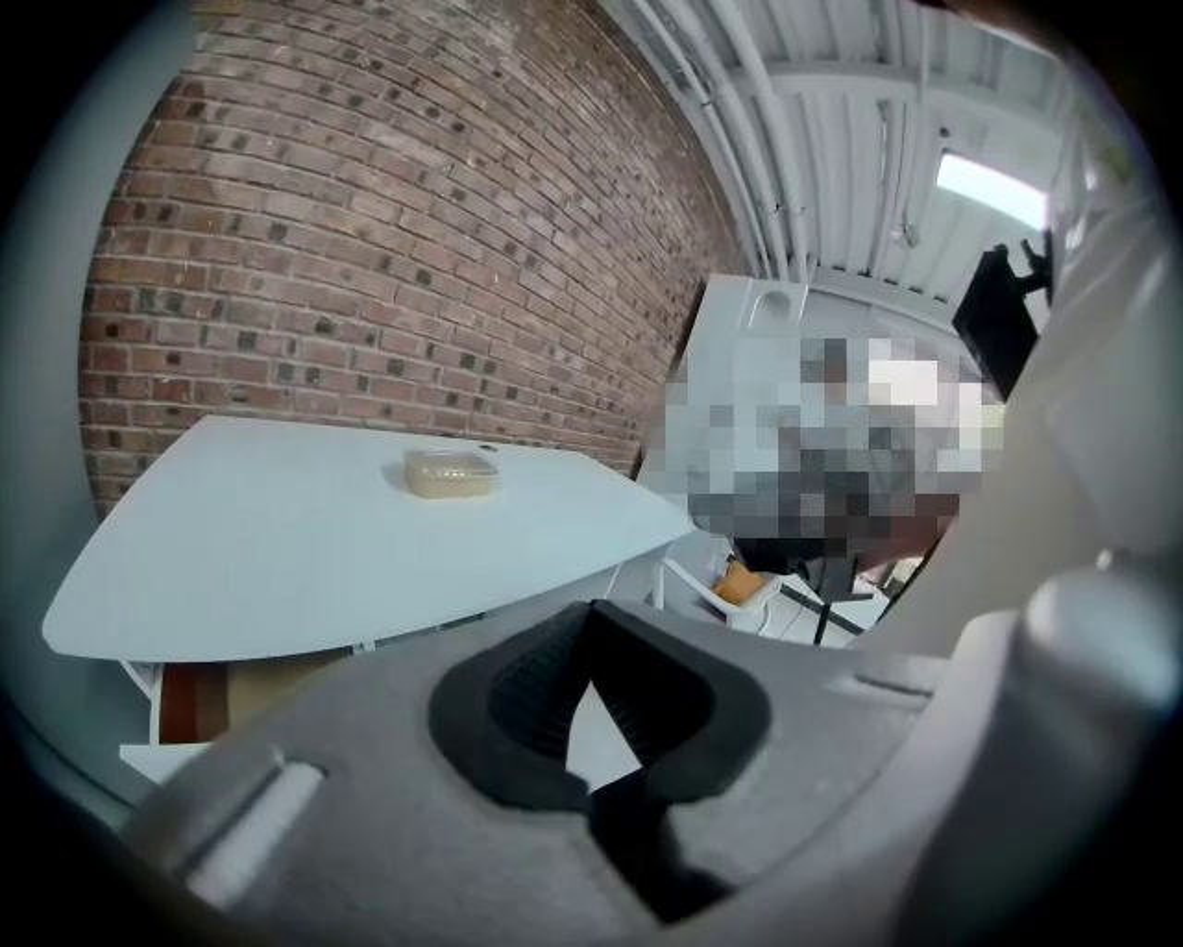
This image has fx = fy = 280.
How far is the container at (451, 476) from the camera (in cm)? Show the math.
True size ≈ 16.6 cm
Opposite edges: (403, 473), (498, 473)
Size in the image = 498 - 403 = 95 px
Distance from the camera = focal length * true size / size in the image = 280 * 16.6 / 95 = 48.9 cm
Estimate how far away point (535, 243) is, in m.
0.70
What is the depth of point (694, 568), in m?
1.06
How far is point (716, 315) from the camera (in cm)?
135.3
